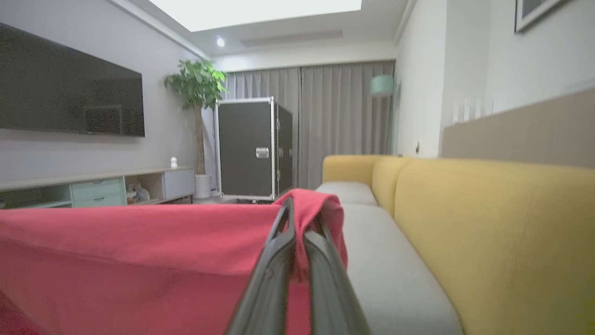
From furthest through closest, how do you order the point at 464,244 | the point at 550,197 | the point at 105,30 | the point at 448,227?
1. the point at 105,30
2. the point at 448,227
3. the point at 464,244
4. the point at 550,197

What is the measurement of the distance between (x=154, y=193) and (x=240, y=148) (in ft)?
3.603

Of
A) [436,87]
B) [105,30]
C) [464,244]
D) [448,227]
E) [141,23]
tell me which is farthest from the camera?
[141,23]

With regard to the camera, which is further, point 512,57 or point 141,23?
point 141,23

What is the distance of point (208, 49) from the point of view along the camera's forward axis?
142.88 inches

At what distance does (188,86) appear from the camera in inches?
117.92

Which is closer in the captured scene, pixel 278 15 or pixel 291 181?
pixel 278 15

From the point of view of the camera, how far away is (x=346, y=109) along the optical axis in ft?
11.490

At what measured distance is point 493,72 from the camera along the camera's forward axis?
4.607 feet

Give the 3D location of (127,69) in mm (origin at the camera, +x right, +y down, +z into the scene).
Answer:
(-1783, -1219, 2336)

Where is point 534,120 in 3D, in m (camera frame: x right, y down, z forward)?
(0.821, -0.227, 0.755)

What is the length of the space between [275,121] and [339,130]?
50.79 inches

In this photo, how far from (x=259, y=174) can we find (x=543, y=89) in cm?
236.4

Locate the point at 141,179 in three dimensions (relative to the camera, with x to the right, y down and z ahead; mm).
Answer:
(-1785, -70, 2597)

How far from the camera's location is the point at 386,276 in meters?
0.647

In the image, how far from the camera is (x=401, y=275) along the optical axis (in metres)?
0.658

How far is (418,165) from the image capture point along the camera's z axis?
1176 mm

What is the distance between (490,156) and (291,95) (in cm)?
309.6

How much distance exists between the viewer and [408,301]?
0.556m

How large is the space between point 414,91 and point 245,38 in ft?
8.333

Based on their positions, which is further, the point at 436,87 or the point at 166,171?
the point at 166,171

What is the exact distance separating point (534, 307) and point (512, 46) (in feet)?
4.935

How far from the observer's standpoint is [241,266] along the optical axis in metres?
0.102
